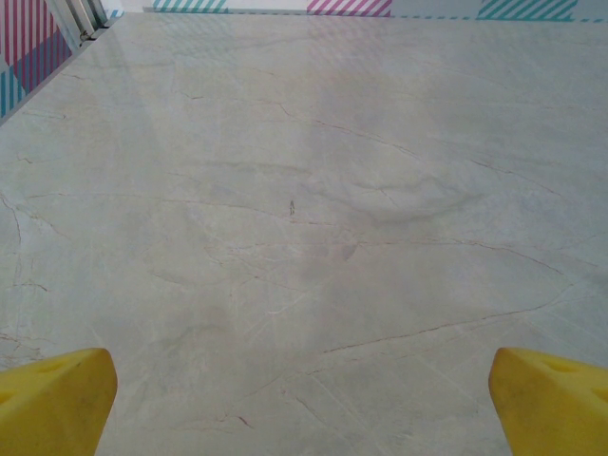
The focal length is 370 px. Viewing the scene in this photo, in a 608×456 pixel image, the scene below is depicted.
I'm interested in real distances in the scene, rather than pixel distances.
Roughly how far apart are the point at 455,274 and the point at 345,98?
158mm

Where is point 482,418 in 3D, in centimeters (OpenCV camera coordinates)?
(6.7, 6.9, 13.5)

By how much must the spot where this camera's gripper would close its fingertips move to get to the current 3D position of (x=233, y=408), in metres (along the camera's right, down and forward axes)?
(-0.026, 0.033, 0.048)

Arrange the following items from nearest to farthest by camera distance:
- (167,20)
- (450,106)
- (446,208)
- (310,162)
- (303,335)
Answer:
(303,335), (446,208), (310,162), (450,106), (167,20)

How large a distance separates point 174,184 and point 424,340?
0.160 meters

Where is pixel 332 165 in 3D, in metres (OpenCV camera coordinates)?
(0.020, -0.038, 0.226)

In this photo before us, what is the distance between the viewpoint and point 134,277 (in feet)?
0.591

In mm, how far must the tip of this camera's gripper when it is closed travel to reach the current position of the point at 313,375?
60

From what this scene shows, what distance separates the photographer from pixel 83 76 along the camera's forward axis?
1.017ft

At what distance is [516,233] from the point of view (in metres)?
0.189

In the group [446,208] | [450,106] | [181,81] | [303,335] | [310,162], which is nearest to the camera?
[303,335]

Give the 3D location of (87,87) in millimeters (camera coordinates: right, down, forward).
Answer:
(-170, -114, 298)

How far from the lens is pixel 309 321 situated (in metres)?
0.163

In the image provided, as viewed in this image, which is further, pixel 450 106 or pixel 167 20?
pixel 167 20

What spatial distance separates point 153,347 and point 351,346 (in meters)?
0.083

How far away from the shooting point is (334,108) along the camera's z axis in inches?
10.46

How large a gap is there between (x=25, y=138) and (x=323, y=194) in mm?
214

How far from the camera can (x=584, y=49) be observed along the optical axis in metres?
0.308

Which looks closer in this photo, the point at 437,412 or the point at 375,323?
the point at 437,412

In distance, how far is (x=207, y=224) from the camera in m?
0.200

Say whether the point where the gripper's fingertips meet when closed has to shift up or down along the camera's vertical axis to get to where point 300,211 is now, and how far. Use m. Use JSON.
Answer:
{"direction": "up", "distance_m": 0.045}

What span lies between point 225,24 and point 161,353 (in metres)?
0.333

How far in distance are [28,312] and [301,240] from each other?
132mm

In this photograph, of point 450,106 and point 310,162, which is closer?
point 310,162

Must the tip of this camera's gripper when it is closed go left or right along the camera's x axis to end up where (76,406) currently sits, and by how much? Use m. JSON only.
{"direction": "left", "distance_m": 0.048}

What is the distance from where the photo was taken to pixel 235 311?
0.167m

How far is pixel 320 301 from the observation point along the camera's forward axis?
168 mm
